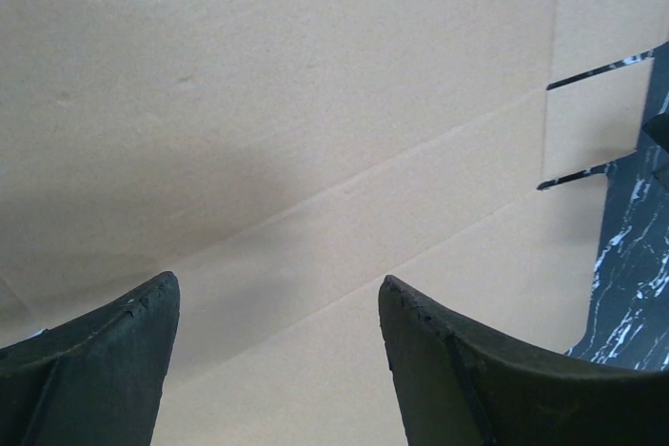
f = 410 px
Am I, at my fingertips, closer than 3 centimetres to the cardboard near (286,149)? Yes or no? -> no
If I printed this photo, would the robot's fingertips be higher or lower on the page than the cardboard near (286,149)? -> lower
